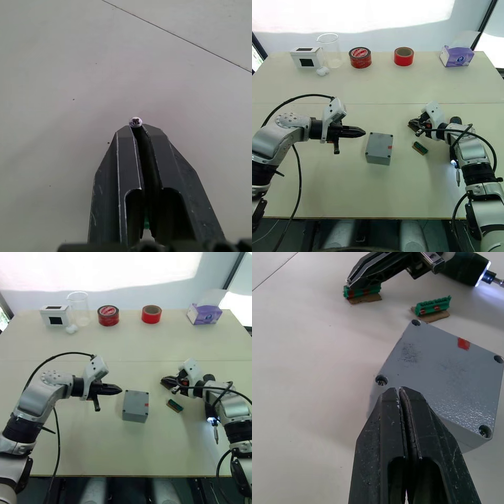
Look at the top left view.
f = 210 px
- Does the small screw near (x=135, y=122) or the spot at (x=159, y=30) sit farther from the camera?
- The spot at (x=159, y=30).
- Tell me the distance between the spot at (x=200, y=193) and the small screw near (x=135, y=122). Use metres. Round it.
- 0.04 m.
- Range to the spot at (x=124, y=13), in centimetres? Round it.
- 17 cm.
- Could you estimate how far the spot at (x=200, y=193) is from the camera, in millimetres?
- 60 mm.
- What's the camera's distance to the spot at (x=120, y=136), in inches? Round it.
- 3 in.
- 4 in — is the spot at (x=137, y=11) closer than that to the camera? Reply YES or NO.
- NO.
